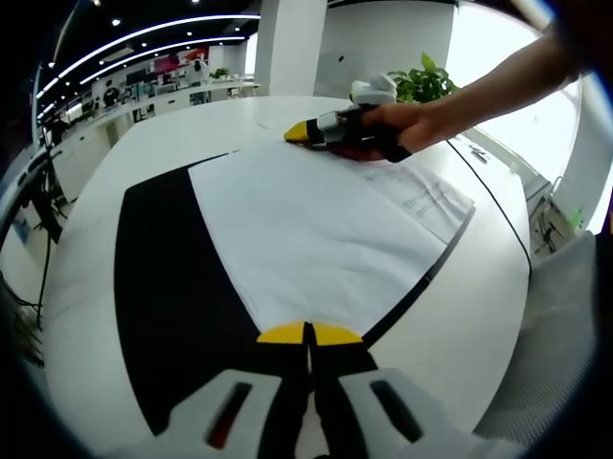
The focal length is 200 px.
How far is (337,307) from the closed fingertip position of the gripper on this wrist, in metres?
0.023

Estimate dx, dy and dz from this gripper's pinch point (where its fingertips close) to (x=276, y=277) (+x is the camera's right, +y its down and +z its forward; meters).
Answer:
(-0.027, -0.023, 0.028)

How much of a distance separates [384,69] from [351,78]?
0.614m

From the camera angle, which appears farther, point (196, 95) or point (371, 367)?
point (196, 95)

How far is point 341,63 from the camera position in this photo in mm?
2366

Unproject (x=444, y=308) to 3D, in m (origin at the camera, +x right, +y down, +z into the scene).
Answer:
(0.118, 0.069, 0.136)

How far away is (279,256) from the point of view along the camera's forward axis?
15.8 centimetres

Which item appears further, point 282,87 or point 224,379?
point 282,87

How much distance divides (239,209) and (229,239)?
0.040m

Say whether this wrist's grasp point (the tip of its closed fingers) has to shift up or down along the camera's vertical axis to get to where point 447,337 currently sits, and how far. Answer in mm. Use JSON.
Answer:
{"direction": "down", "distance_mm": 28}

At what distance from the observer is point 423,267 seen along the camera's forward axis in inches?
6.36

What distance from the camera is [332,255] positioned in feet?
0.534

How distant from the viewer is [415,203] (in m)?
0.233

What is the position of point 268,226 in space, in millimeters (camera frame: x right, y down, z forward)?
(-36, -3, 181)

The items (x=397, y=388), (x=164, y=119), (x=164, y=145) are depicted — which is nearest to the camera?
(x=397, y=388)

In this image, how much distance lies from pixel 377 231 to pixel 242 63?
7124 mm

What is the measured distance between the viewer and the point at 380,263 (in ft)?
0.530

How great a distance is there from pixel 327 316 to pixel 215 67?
740.2 cm

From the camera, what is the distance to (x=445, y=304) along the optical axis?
0.456ft

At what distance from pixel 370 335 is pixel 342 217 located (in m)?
0.115

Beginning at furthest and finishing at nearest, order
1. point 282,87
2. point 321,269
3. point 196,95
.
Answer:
1. point 196,95
2. point 282,87
3. point 321,269

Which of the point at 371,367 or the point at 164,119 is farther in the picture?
the point at 164,119

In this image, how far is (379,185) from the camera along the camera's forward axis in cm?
25.2

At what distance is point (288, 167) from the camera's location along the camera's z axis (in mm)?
262

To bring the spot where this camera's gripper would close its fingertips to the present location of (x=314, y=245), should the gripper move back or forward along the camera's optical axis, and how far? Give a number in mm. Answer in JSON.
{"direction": "forward", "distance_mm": 54}

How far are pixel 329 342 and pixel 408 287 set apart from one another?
0.313 feet

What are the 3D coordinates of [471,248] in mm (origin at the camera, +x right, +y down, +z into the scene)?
(210, 24, 197)
